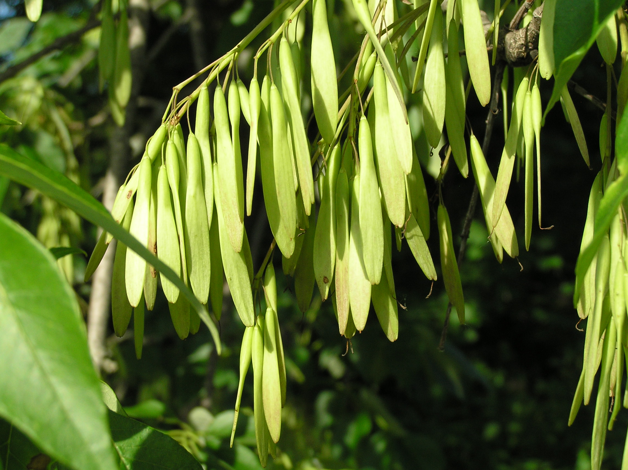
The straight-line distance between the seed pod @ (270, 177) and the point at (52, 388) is 6.8cm.
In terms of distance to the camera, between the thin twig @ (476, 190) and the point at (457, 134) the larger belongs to the thin twig @ (476, 190).
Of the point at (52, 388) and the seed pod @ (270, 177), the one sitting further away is the seed pod @ (270, 177).
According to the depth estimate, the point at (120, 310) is 17.6cm from the camera.
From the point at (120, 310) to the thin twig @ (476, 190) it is 9.7cm.
